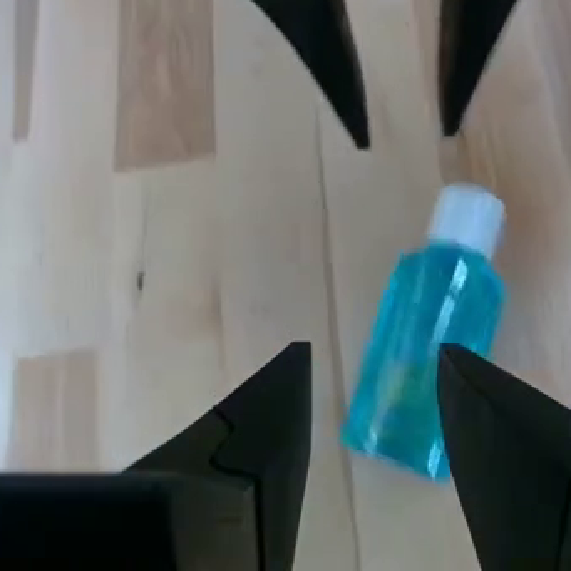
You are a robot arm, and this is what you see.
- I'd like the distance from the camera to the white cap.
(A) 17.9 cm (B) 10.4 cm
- A
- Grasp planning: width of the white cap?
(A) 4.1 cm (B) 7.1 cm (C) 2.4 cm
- C
